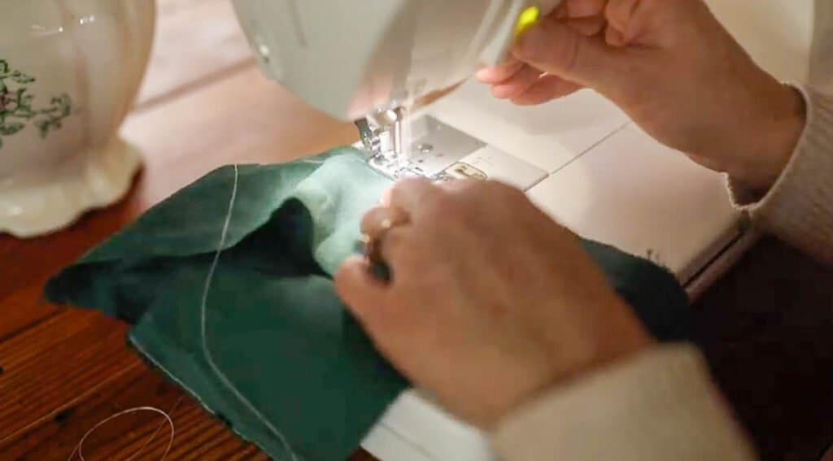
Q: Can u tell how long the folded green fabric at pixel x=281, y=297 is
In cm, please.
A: 33
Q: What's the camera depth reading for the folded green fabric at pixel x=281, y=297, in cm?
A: 73
